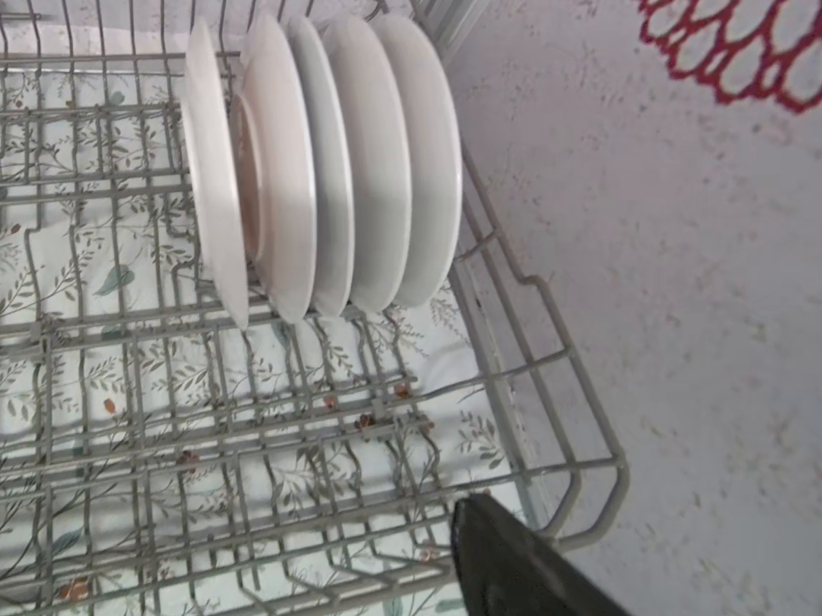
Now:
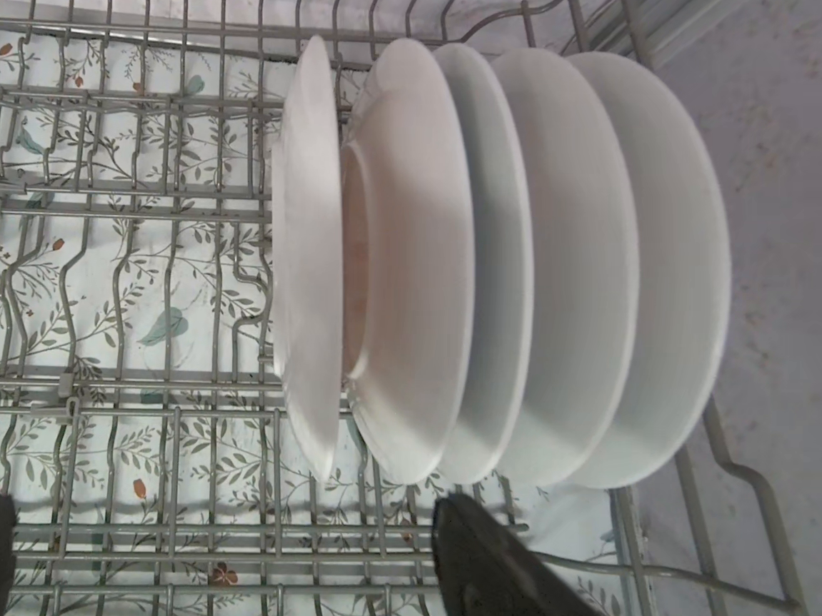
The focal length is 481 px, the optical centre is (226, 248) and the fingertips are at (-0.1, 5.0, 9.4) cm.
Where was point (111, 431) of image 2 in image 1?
[79, 365]
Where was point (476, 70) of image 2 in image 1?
[305, 30]
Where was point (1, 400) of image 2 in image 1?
out of view
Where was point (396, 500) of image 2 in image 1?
[318, 379]
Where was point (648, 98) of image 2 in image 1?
[409, 38]
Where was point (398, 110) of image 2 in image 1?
[259, 65]
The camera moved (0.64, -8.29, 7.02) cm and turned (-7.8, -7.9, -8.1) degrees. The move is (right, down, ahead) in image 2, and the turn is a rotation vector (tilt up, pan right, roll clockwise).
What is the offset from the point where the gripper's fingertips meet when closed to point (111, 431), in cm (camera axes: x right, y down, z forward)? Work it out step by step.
Same point in image 1: (79, 365)
Lens distortion: small
Without the rotation = (79, 365) rotated by (7.8, 7.9, 8.1) degrees = (142, 279)
Disparity in y = 279 - 431 = -152 px
Pixels from centre = 279 - 248 = 31 px
Depth = (focal length * move down - pixels from centre * move ahead) / disparity = (481 * (-8.29) - 31 * 7.02) / (-152) = (-3987.49 - 217.62) / (-152) = -4205.11 / (-152) = 27.7 cm
Right of the camera: about -6.6 cm
Down from the camera: about 9.9 cm
Offset = (right, down, depth) - fingertips = (-6.6, 9.9, 27.7) - (-0.1, 5.0, 9.4) = (-6.5, 4.9, 18.3) cm
Would closing now pinch that exact spot? no
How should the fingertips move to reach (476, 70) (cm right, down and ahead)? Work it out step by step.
Same point in image 1: (305, 30)
Lens distortion: small, but non-square pixels can throw off triangulation
Depth: about 16.5 cm
Right of the camera: about 8.6 cm
Down from the camera: about -5.7 cm
Offset = (right, down, depth) - fingertips = (8.6, -5.7, 16.5) - (-0.1, 5.0, 9.4) = (8.7, -10.7, 7.1) cm
Would closing now pinch that exact spot? no
